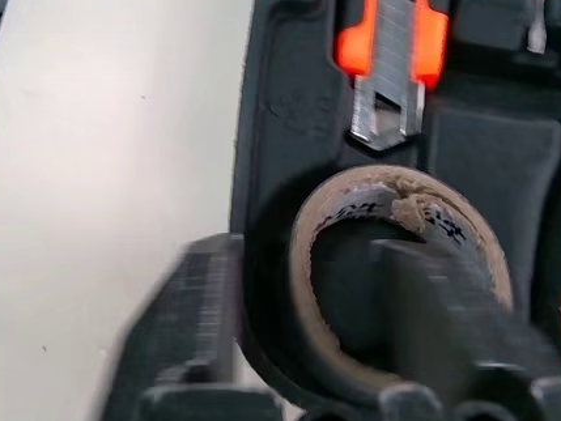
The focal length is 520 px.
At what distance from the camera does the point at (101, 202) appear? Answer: Around 152 millimetres.
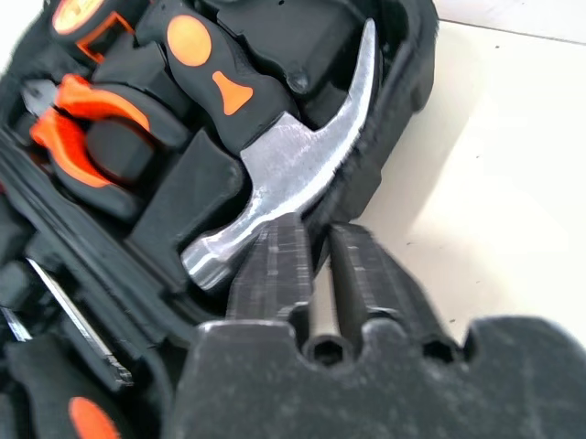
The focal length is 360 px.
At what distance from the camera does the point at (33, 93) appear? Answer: Around 199 millimetres.
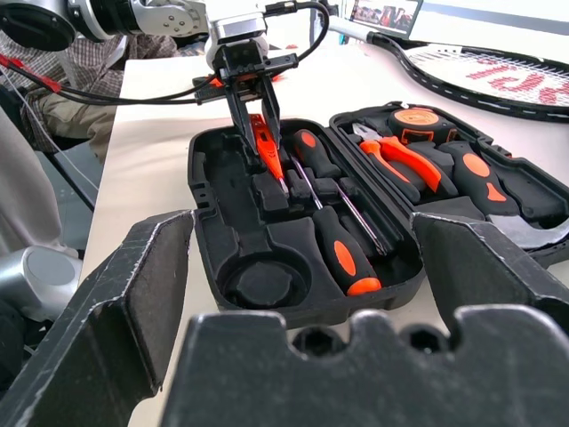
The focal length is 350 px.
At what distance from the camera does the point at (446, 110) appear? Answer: Around 498 millimetres.
